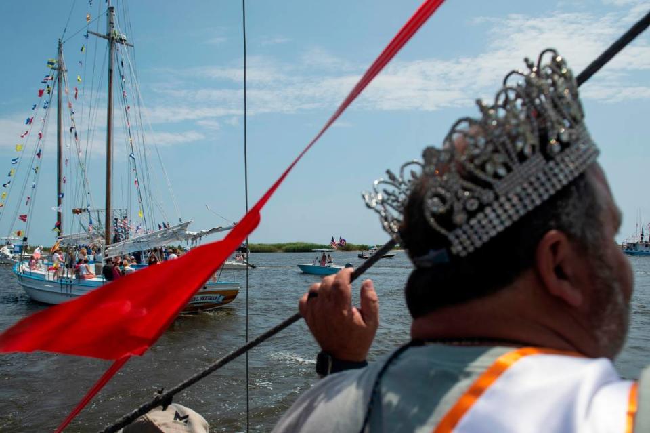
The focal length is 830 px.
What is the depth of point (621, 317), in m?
0.86
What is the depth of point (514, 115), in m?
0.86
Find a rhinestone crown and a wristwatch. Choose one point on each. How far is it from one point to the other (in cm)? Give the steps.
Rhinestone crown: pixel (497, 159), depth ≈ 86.0 cm
Wristwatch: pixel (334, 364), depth ≈ 88.9 cm
Offset across the image ≈ 27.5 cm
Depth offset = 88.9 - 86.0 = 2.9 cm
Distance = sqrt(offset across the image^2 + depth offset^2) = sqrt(27.5^2 + 2.9^2) = 27.7 cm
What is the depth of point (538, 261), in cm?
85.7
